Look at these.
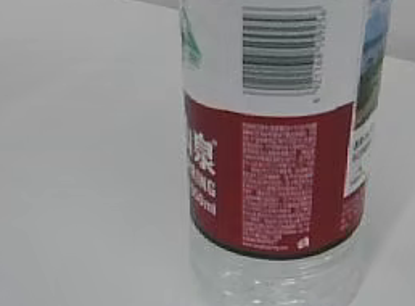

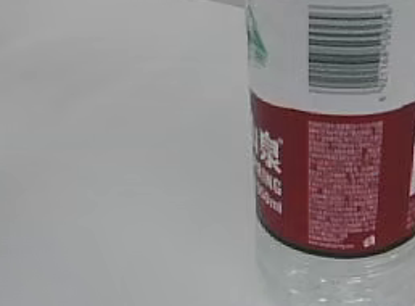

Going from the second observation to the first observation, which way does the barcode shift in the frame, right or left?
left
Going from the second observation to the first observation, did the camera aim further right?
yes
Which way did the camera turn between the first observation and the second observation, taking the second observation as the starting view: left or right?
right
